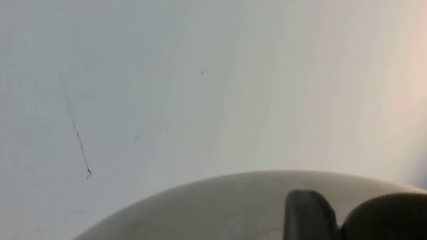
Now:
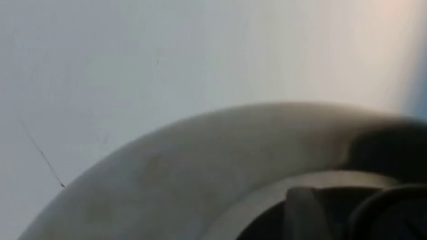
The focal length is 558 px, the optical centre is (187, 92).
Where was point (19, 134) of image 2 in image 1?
[79, 129]
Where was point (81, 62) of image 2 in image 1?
[150, 74]
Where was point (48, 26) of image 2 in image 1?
[129, 34]
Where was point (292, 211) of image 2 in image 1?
on the gripper
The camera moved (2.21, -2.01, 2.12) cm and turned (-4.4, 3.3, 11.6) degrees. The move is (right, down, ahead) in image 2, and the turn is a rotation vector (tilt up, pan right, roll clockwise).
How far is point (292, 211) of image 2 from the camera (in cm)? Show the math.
Same point in image 1: it moves with the camera, so can't triangulate
Depth by eye ~ 10.4 cm
